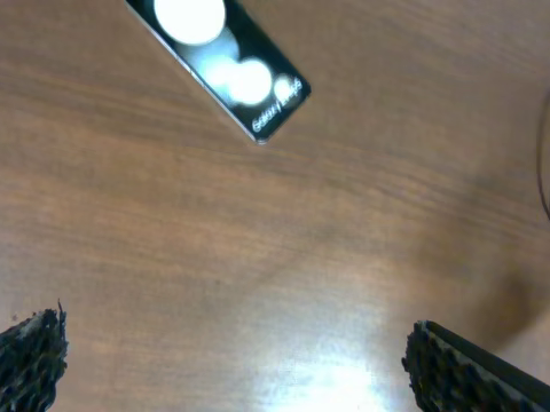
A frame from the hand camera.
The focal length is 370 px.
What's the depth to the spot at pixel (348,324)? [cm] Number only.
35.2
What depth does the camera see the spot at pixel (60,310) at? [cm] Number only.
26.8
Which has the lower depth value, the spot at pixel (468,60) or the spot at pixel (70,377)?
spot at pixel (70,377)
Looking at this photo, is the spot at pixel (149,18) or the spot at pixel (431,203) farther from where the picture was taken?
spot at pixel (431,203)
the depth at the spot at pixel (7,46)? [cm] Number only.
25.4
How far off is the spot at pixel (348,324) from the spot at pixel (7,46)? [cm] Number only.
36.1
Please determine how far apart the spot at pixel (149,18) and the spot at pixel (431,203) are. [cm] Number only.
30.7
